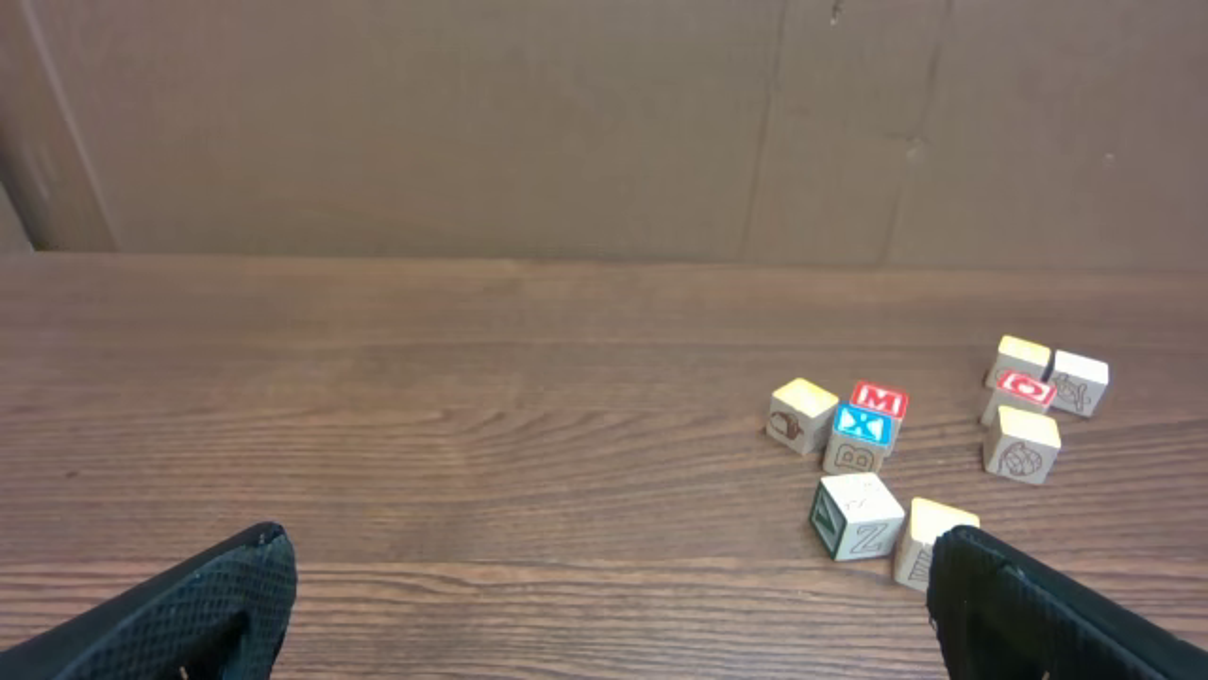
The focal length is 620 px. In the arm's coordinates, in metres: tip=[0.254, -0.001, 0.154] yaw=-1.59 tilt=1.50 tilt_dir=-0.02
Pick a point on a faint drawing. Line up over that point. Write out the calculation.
Faint drawing: pixel (1022, 461)
Where the gripper would land: below the image
Error right in the image ~ 0.250 m
Error up in the image ~ 0.205 m
Image right, in the arm's axes = (cos(yaw), sin(yaw)) = (cos(-1.59), sin(-1.59)) = (-0.019, -1.000)
Image up, in the arm's axes = (-sin(yaw), cos(yaw)) = (1.000, -0.019)
Move = error right * image right + error up * image up = 0.250 * (-0.019, -1.000) + 0.205 * (1.000, -0.019) = (0.200, -0.254) m
New position = tip + move = (0.254, -0.001) + (0.200, -0.254) = (0.454, -0.255) m
Length of the move = sqrt(0.200**2 + (-0.254)**2) = 0.323 m
Lined up to begin with (within 0.02 m)? 0.323 >= 0.02, so no
